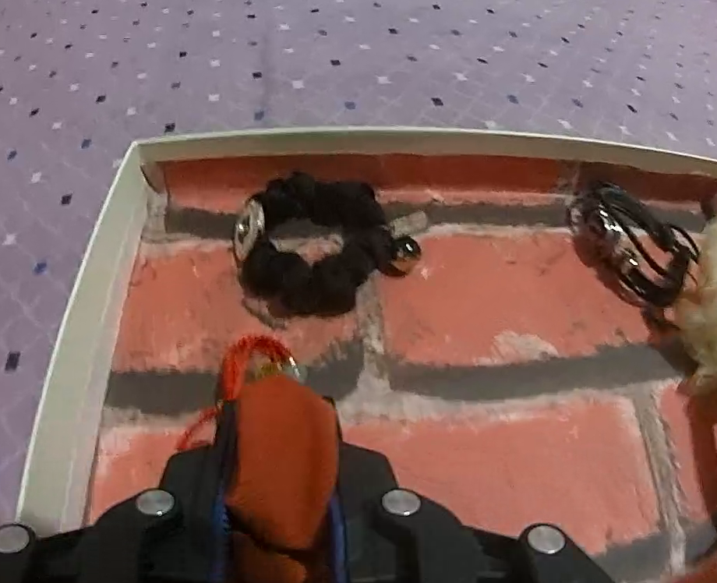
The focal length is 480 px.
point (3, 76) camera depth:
30.2 cm
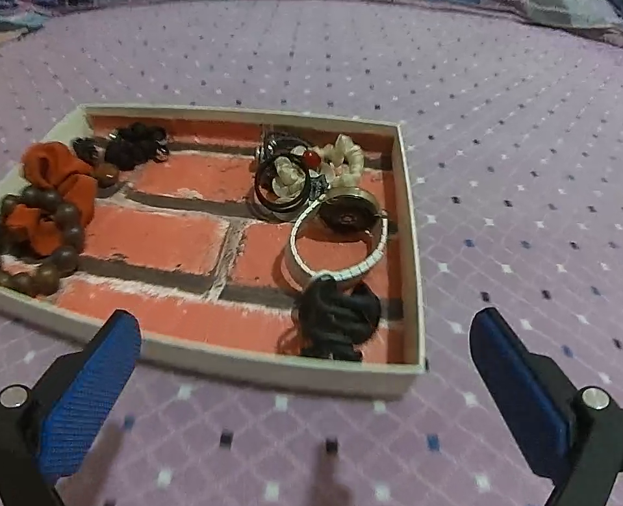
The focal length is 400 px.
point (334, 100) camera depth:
44.1 cm
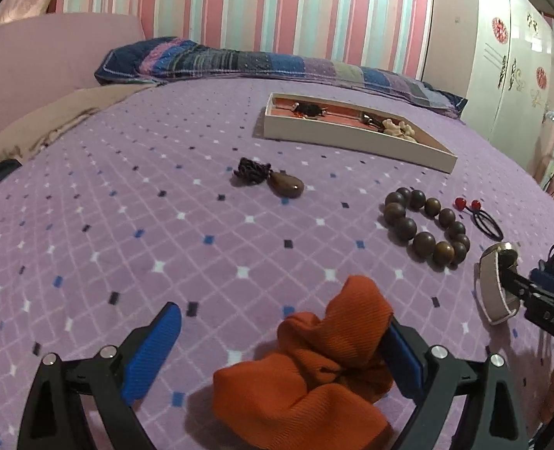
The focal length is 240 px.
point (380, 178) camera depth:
26.4 cm
